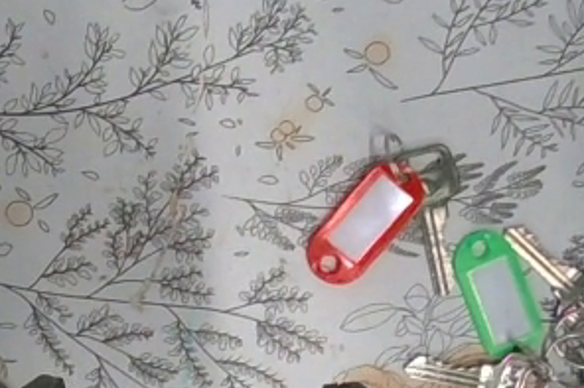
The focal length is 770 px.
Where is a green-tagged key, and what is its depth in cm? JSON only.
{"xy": [504, 310], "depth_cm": 27.4}
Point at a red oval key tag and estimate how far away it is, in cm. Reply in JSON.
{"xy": [385, 201], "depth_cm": 26.6}
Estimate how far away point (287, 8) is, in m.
0.260
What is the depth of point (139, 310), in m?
0.268
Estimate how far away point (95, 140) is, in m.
0.261
